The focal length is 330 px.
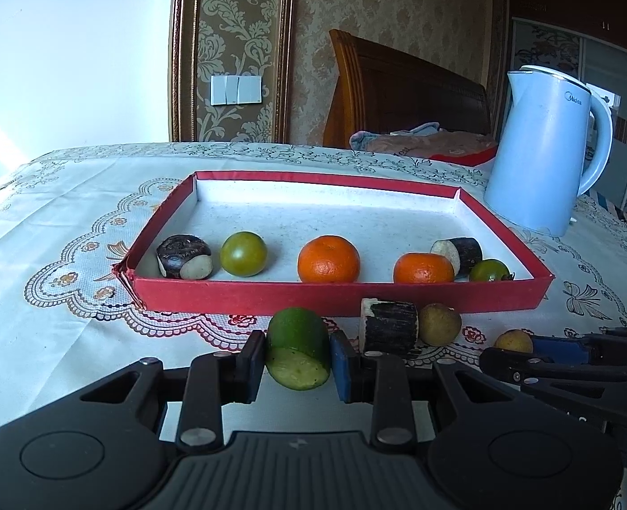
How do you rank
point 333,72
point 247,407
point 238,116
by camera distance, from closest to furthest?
point 247,407, point 238,116, point 333,72

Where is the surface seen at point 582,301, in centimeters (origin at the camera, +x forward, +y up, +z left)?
(25.4, -4.5, -27.4)

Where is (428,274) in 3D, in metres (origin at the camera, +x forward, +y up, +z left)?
(0.217, -0.013, -0.078)

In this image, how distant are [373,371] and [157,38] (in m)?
0.95

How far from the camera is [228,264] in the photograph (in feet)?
0.76

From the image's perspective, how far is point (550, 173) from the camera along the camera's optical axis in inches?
14.51

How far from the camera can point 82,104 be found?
0.66m

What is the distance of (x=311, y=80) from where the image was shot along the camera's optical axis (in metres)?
1.15

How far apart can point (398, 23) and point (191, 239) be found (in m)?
1.66

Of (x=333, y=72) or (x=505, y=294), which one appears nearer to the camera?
(x=505, y=294)

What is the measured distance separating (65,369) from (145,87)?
2.787ft

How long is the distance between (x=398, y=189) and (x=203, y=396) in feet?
1.12

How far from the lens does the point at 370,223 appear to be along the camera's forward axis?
341 millimetres

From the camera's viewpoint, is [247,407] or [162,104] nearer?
[247,407]

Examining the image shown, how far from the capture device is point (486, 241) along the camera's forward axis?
32.6 cm

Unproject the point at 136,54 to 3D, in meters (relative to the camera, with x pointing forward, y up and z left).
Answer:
(0.682, 0.537, 0.463)

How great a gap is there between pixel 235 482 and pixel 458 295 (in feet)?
0.67

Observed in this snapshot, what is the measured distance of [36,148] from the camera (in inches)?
24.60

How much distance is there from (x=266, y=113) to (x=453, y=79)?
1.44m

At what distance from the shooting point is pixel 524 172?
1.284 ft

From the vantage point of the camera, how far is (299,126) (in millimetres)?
1199

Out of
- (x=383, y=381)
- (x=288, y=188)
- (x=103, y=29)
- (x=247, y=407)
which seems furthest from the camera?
(x=103, y=29)

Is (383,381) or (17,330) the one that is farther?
(17,330)
